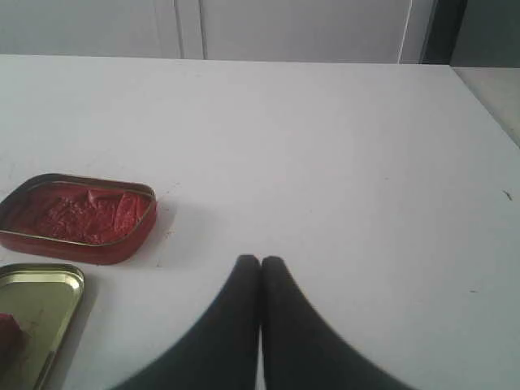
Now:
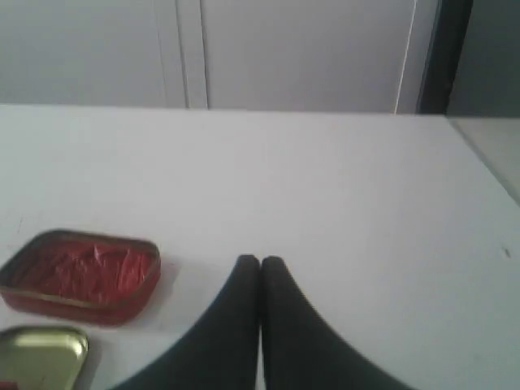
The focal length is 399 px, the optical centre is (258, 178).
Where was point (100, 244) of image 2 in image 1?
[94, 189]
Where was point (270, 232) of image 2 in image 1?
[268, 177]
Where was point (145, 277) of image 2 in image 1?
[140, 218]
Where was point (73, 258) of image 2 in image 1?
[67, 202]
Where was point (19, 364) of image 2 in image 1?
[15, 300]
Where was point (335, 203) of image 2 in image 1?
[333, 149]
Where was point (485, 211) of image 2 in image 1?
[486, 157]
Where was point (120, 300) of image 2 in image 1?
[116, 239]
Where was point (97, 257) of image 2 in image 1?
[92, 201]
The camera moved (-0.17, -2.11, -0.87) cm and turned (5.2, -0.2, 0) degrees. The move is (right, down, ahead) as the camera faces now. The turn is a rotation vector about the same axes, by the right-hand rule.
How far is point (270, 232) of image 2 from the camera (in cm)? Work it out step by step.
In image 1: (268, 177)
Lens distortion: small
Corrected for the turn = (268, 177) rotated by (-5.2, 0.2, 0) degrees = (269, 213)
Shift in y = 213 - 232 = -19 px
Pixels from centre = 213 - 178 = 35 px
Depth = (focal length × move down - pixels from centre × move ahead) / shift = (399 × (-2.11) - 35 × (-0.87)) / (-19) = (-841.89 - (-30.45)) / (-19) = -811.44 / (-19) = 42.7 cm
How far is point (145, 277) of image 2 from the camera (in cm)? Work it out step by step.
In image 1: (140, 218)
Lens distortion: small
Corrected for the turn = (140, 218) rotated by (-5.2, 0.2, 0) degrees = (140, 255)
Shift in y = 255 - 277 = -22 px
Pixels from centre = 255 - 178 = 77 px
Depth = (focal length × move down - pixels from centre × move ahead) / shift = (399 × (-2.11) - 77 × (-0.87)) / (-22) = (-841.89 - (-66.99)) / (-22) = -774.9 / (-22) = 35.2 cm
